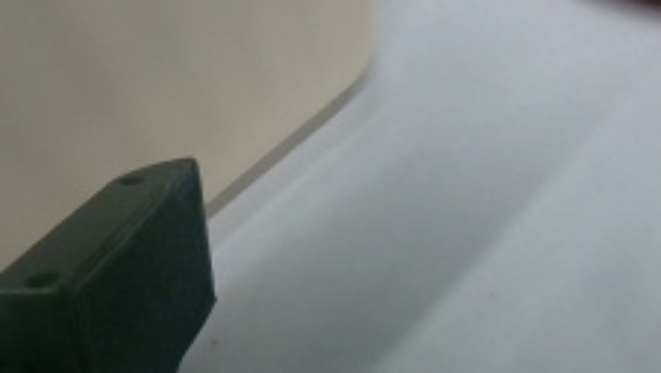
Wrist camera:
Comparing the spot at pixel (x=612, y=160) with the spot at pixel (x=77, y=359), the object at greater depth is the spot at pixel (x=612, y=160).
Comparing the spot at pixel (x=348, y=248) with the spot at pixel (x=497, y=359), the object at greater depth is the spot at pixel (x=348, y=248).
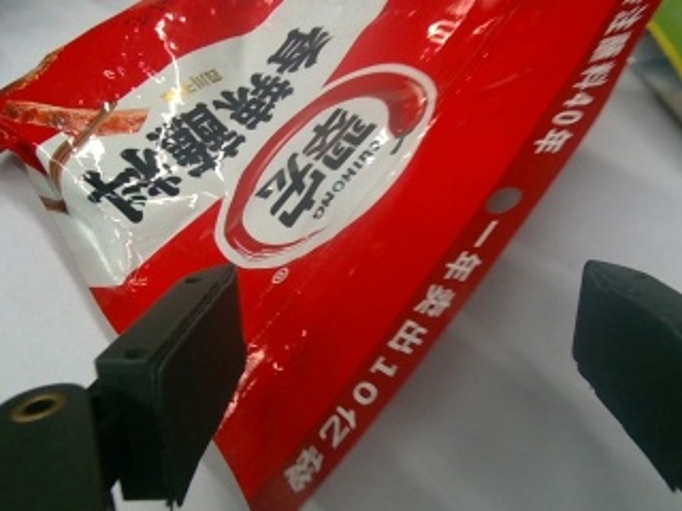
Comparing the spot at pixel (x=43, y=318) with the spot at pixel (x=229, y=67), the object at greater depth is the spot at pixel (x=229, y=67).
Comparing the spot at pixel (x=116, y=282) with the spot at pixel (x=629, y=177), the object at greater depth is the spot at pixel (x=116, y=282).
